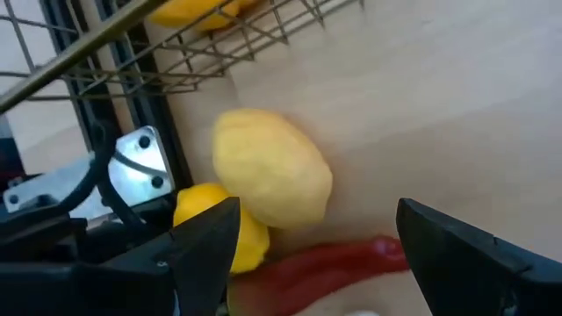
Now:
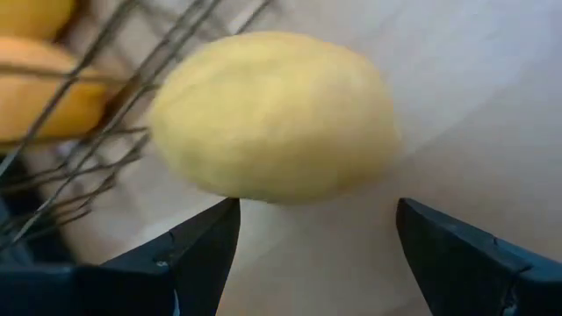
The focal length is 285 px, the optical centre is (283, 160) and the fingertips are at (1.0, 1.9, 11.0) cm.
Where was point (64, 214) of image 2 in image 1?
[176, 85]
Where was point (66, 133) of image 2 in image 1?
[207, 27]
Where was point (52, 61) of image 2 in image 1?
out of view
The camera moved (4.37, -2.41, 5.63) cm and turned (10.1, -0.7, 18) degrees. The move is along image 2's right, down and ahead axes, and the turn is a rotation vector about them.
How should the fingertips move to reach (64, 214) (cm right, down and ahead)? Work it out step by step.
In image 1: (176, 85)
Lens distortion: small
Without the rotation = (176, 85) rotated by (-10.1, 0.7, -18) degrees = (172, 171)
Disparity in x = 172 - 64 = 108 px
Pixels from centre = 172 - 283 = -111 px
Depth = (focal length * move right - pixels from centre * move ahead) / disparity = (285 * 4.37 - (-111) * 5.63) / 108 = (1245.45 - (-624.93)) / 108 = 1870.38 / 108 = 17.3 cm
Right of the camera ~ -13.5 cm
Down from the camera ~ 3.3 cm
From the fingertips = (right, down, depth) - fingertips = (-13.5, 3.3, 17.3) - (1.0, 1.9, 11.0) = (-14.5, 1.4, 6.3) cm
Is that point where the fingertips would close? no
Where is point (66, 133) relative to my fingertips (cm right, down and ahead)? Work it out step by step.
In image 1: (207, 27)
Lens distortion: small
Without the rotation = (207, 27) rotated by (-10.1, 0.7, -18) degrees = (187, 111)
Disparity in x = 187 - 66 = 121 px
Pixels from centre = 187 - 283 = -96 px
Depth = (focal length * move right - pixels from centre * move ahead) / disparity = (285 * 4.37 - (-96) * 5.63) / 121 = (1245.45 - (-540.48)) / 121 = 1785.93 / 121 = 14.8 cm
Right of the camera = (x - centre x) * depth / focal length = (66 - 283) * 14.8 / 285 = -11.3 cm
Down from the camera = (y - centre y) * depth / focal length = (133 - 160) * 14.8 / 285 = -1.4 cm
From the fingertips = (right, down, depth) - fingertips = (-11.3, -1.4, 14.8) - (1.0, 1.9, 11.0) = (-12.3, -3.3, 3.8) cm
Is that point where the fingertips would close? no
